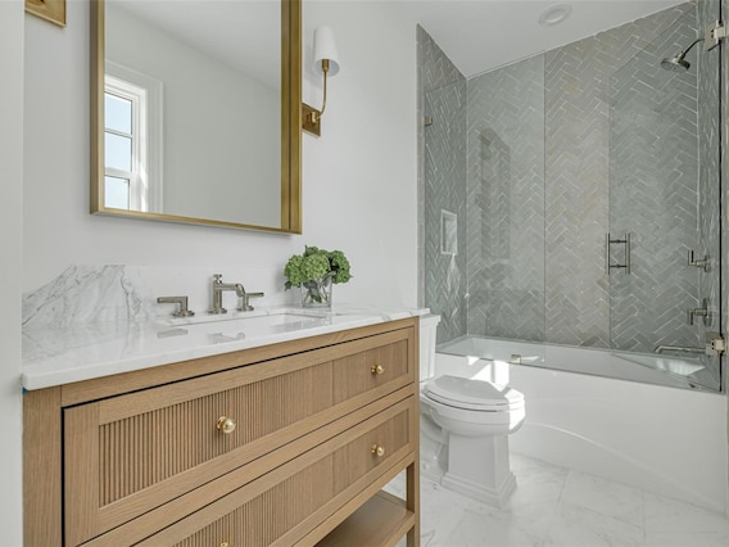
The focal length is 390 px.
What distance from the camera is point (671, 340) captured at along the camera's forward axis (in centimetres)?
240

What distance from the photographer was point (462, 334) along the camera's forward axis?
109 inches

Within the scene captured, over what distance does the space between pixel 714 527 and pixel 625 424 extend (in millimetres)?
469

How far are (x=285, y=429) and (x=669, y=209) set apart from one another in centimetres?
280

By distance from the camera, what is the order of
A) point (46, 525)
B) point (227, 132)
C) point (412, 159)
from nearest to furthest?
point (46, 525) < point (227, 132) < point (412, 159)

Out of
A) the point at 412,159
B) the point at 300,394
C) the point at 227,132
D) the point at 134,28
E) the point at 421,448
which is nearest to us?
the point at 300,394

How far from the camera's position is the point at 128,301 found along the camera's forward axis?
3.65 feet

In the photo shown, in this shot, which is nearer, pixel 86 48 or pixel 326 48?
pixel 86 48

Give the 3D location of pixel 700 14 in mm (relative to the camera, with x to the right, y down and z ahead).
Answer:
(1948, -1499, 2167)

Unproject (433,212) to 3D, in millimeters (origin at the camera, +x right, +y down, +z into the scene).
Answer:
(476, -419, 2638)

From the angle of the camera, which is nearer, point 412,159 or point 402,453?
point 402,453

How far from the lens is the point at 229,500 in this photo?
789 mm

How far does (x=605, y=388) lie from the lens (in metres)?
1.95

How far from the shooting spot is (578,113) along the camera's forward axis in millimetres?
2818

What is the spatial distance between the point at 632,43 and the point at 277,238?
2796mm

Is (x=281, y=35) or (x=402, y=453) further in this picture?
(x=281, y=35)

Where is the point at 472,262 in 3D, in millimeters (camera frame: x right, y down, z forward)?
(825, -83, 2894)

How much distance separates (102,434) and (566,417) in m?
2.13

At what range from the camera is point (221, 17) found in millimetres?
1408

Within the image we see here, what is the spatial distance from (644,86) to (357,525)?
3.10m

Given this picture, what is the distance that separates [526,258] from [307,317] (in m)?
2.08

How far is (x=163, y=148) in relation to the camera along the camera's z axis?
4.03ft

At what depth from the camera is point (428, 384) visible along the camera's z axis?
1938mm
